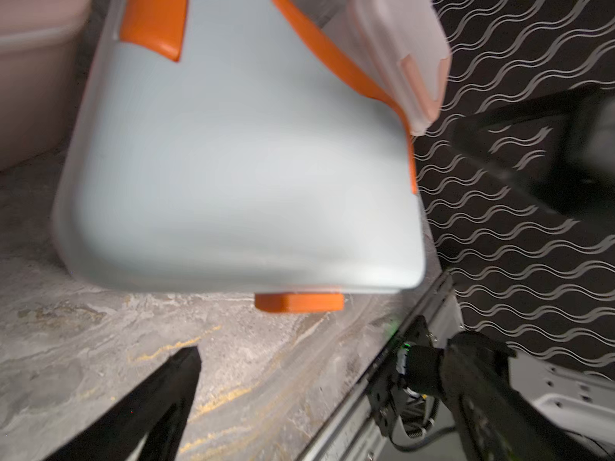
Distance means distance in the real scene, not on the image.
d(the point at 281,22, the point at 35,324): 8.6 inches
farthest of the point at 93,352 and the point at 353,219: The point at 93,352
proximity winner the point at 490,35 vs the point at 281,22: The point at 281,22
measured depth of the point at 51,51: 4.4 inches
